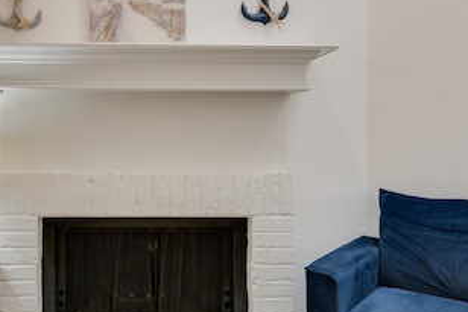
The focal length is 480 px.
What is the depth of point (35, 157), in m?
2.182
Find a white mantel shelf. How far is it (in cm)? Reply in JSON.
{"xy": [145, 66], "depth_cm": 195.6}
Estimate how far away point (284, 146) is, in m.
2.193
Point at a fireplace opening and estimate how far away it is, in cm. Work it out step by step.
Pixel: (145, 270)
Endpoints: (43, 270), (245, 271)
Size in pixels = √((245 - 43)² + (271 - 270)²) = 202 px
Real size ≈ 94.4 cm
Distance from the camera = focal length × real size / size in pixels = 480 × 94.4 / 202 = 224.3 cm
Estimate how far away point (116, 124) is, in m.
2.180
